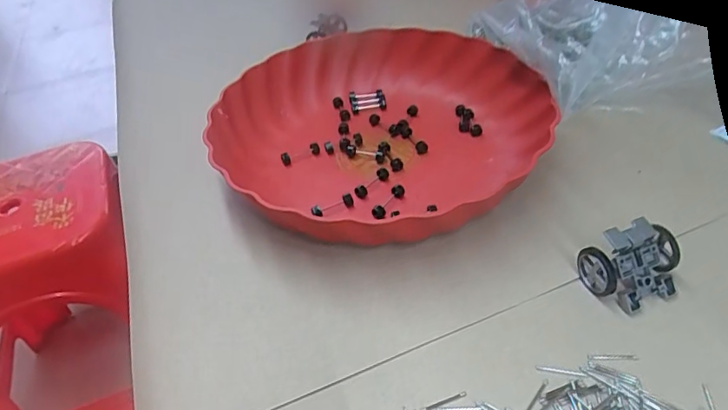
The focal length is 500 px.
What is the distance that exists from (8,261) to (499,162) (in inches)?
26.91

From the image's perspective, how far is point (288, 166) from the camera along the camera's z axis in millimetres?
392

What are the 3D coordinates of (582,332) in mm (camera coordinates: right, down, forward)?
(118, 69, 268)

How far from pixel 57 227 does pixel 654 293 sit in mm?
758

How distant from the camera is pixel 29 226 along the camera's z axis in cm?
73.5

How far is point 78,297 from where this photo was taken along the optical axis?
0.74m

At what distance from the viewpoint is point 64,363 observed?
3.922 feet

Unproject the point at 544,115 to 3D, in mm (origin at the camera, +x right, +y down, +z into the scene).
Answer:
(130, -64, 358)

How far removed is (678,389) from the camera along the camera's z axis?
24.2 centimetres

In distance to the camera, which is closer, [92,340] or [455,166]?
[455,166]

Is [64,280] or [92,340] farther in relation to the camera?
[92,340]

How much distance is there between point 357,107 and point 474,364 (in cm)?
26.3

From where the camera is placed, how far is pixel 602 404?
236mm

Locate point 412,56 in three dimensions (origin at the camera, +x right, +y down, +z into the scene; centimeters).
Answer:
(4.6, -14.1, 47.1)

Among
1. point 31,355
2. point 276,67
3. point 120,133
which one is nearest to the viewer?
point 276,67

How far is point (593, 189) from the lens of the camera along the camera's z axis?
35.2cm

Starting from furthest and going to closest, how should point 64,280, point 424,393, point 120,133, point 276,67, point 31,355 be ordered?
point 120,133 → point 31,355 → point 64,280 → point 276,67 → point 424,393

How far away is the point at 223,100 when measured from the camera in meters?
0.40

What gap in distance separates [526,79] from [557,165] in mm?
74

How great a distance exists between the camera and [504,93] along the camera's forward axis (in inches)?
16.39

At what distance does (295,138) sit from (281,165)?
0.084 feet

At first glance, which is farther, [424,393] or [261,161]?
[261,161]

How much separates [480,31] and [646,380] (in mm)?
333
